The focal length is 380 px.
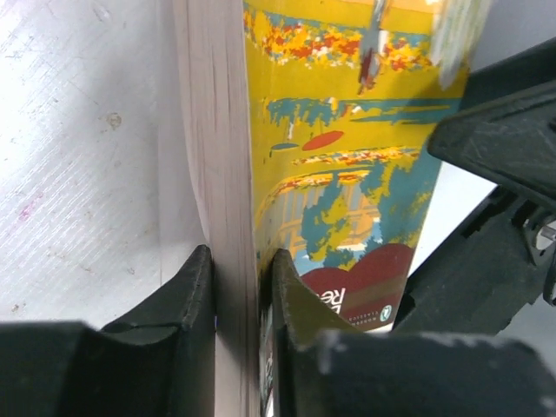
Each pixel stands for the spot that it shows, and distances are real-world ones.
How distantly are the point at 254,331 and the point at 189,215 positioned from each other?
5.5cm

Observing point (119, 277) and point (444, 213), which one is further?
point (444, 213)

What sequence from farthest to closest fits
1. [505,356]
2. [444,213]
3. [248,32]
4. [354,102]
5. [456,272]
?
1. [456,272]
2. [444,213]
3. [354,102]
4. [248,32]
5. [505,356]

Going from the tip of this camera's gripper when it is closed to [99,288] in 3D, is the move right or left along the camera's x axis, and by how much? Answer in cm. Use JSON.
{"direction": "left", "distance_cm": 6.0}

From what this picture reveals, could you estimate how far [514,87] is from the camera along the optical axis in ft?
0.560

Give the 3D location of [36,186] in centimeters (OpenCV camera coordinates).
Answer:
(-8.0, -0.7, 12.1)

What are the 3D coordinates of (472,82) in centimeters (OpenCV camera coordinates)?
(8.8, -5.7, 17.4)

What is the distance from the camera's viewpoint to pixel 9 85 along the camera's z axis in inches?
4.18

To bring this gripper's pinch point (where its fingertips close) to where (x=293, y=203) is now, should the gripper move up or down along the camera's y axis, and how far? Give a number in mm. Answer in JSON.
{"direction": "up", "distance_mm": 21}

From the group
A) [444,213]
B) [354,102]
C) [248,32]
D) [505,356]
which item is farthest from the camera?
[444,213]

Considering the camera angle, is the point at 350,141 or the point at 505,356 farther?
the point at 350,141

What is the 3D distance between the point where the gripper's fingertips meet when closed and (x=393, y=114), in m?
0.080

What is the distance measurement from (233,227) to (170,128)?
0.147ft

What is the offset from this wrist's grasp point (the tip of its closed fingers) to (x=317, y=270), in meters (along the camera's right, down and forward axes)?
(0.030, 0.009, 0.019)

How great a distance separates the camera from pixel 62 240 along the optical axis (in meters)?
0.132

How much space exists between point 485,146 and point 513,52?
0.360ft

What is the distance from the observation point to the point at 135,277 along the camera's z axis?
0.153 meters

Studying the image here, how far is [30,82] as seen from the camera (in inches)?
4.26

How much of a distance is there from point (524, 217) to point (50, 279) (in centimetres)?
29.4

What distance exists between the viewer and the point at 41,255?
0.131 m

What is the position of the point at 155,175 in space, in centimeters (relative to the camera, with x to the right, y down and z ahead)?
(-4.6, -1.2, 13.8)

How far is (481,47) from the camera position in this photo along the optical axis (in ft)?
0.617

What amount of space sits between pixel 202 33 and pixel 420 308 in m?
0.237

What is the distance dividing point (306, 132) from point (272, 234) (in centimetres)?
4.0

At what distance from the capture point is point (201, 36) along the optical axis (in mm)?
110

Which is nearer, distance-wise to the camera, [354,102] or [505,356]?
[505,356]

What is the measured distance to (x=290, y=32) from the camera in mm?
120
